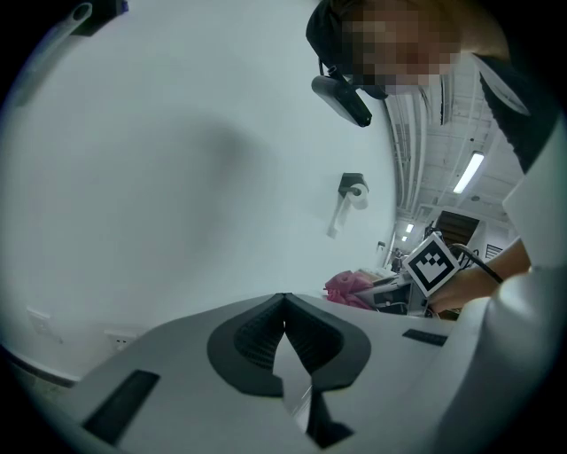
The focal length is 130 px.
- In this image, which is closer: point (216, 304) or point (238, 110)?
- point (238, 110)
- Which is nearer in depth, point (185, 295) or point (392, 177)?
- point (185, 295)
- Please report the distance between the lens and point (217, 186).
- about 259 mm
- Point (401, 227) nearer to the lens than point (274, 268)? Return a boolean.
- false
